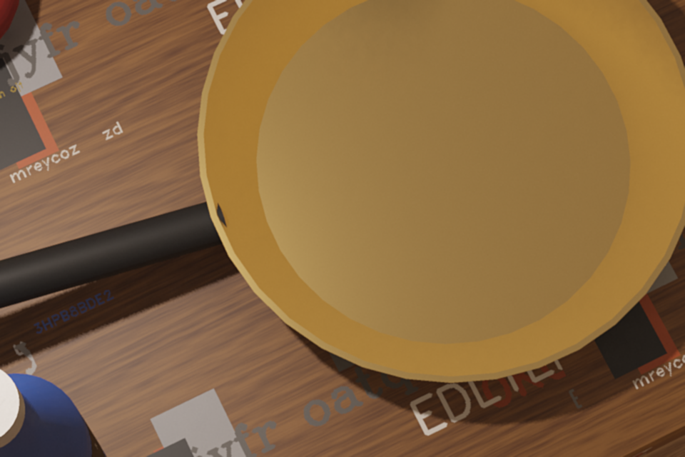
Input: Is pixel (307, 181) nearer than 70cm to the camera or not?
Output: No.
Input: Distance between pixel (282, 67) and pixel (652, 65) please
Output: 18.4cm.
Input: Depth reading at pixel (423, 186)?
Output: 105.1cm.
Input: Work out how far pixel (652, 65) is from the camera's viewpoint.
Output: 103.9cm.
Input: Can you estimate how far pixel (569, 68) is from pixel (307, 181)?
Output: 14.5cm.
Input: Camera-to-pixel (282, 67) range?
Output: 106.6cm.
